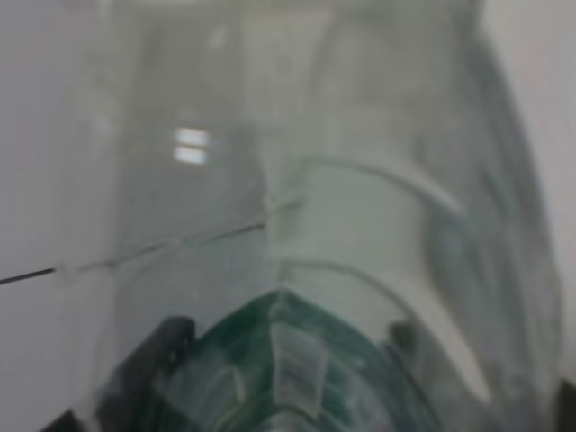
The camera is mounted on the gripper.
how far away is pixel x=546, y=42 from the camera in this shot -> Approximately 20.4 cm.
